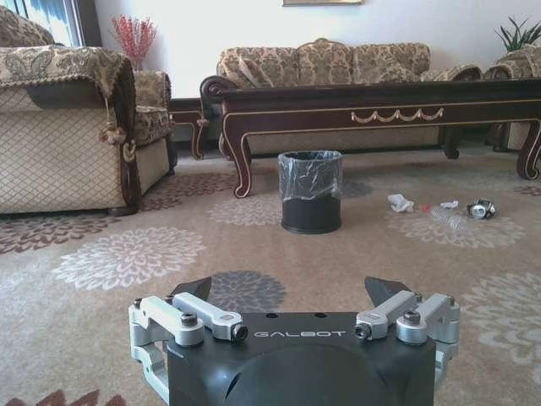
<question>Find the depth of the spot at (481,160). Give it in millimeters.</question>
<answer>2308 mm.</answer>
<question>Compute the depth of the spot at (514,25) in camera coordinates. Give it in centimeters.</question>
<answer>344.2 cm.</answer>
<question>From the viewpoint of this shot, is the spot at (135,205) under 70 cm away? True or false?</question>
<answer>False.</answer>
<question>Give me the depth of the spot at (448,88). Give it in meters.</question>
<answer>1.564 m.</answer>
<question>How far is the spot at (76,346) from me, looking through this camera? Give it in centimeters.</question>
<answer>66.0 cm.</answer>
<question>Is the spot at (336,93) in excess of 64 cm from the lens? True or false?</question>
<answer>True.</answer>
